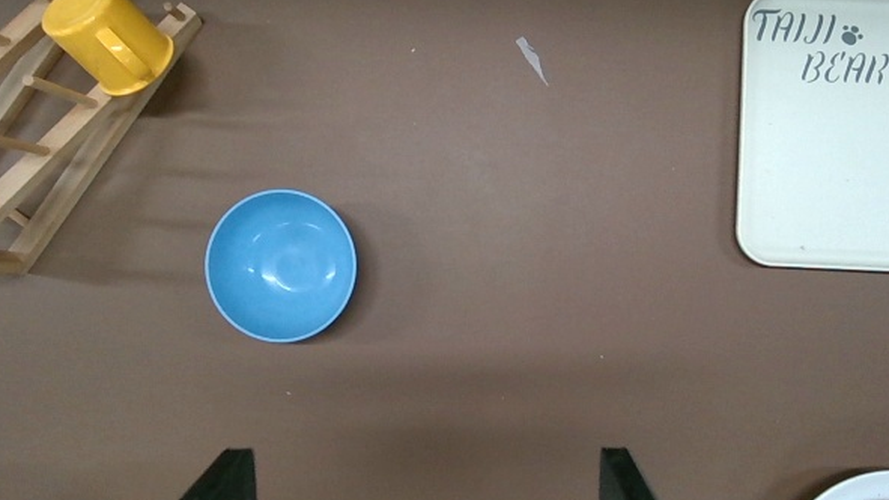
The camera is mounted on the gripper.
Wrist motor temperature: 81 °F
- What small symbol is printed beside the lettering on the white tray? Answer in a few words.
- A paw print
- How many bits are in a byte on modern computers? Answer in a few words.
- Eight bits
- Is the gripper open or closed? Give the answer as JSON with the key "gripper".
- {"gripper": "open"}
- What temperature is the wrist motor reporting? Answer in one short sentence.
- The wrist motor is reporting 81 °F.
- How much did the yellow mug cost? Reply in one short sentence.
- I can't tell the mug's price from a photo.
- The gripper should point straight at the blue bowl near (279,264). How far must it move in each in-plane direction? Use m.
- 0.168m left, then 0.005m up
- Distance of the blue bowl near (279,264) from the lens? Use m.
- 0.551m
